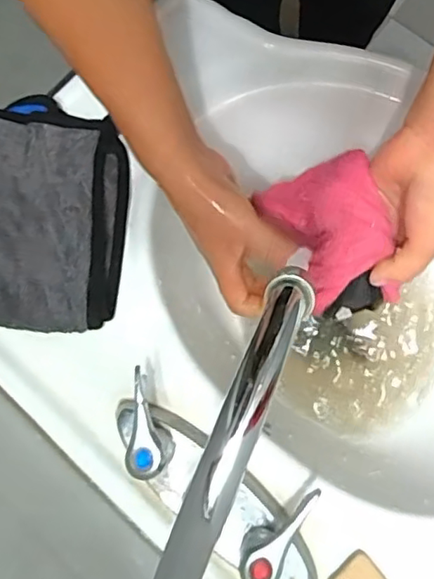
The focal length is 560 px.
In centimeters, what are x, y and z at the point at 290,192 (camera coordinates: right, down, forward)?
(6.3, -8.4, 46.5)

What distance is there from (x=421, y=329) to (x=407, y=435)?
0.306 feet

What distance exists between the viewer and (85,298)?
17.77 inches

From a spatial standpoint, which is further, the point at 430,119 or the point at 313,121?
the point at 313,121

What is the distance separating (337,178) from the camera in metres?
0.41

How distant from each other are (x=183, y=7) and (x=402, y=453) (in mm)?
440

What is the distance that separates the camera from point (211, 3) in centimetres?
47.2

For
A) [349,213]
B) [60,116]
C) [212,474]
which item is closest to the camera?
[212,474]

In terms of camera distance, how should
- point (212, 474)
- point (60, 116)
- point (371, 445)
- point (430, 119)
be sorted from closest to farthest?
point (212, 474), point (430, 119), point (60, 116), point (371, 445)

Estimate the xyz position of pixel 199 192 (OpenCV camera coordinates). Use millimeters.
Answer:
(-11, -72, 401)

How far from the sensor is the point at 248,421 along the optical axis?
0.740ft

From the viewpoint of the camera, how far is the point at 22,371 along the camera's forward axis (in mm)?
467

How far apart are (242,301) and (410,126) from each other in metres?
0.19

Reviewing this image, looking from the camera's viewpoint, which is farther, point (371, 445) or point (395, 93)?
point (371, 445)

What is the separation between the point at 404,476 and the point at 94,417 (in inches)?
10.14

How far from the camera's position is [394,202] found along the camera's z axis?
404 mm

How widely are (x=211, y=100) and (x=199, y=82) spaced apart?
0.02 metres

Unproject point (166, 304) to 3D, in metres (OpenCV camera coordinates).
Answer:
(-0.038, 0.008, 0.471)

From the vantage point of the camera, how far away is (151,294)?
0.47m

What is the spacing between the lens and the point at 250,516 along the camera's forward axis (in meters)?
0.43

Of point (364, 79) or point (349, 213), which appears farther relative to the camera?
point (364, 79)

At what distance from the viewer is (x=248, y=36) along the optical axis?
1.549 ft

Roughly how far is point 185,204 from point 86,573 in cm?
25.0
